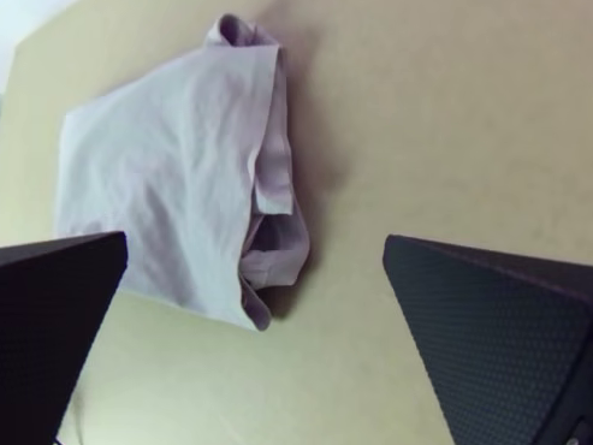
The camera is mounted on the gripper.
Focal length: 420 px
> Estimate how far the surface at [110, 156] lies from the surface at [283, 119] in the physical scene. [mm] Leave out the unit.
192
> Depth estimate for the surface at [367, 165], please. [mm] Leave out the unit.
271
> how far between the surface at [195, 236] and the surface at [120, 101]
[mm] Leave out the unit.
156
